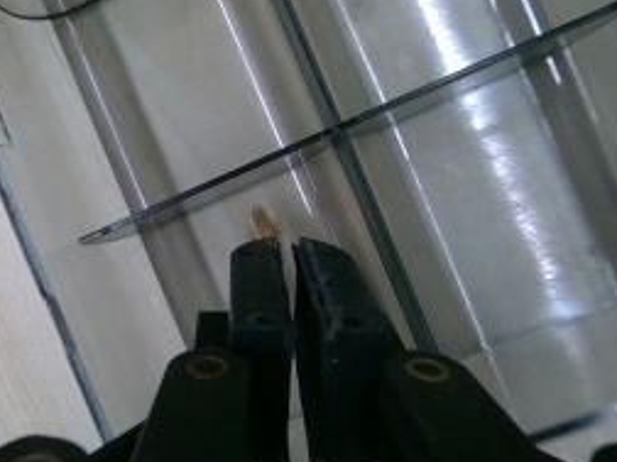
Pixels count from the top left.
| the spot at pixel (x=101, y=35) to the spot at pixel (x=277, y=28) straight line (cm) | 4.5 |
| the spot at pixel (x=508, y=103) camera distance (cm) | 13.2 |
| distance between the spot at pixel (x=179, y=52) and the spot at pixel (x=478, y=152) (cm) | 7.7 |
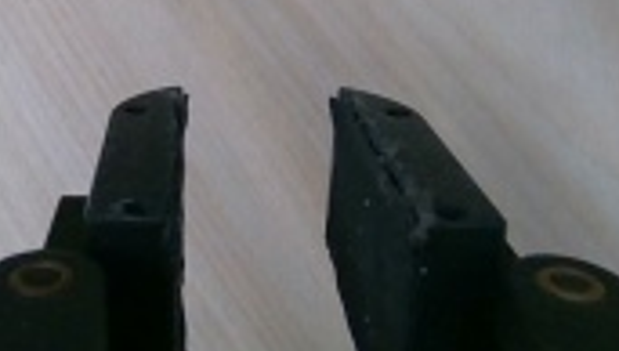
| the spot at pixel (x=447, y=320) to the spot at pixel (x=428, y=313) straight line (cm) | 0.2 |
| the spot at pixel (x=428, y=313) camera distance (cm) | 7.6 |
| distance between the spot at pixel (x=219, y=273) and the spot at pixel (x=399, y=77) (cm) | 5.4 |
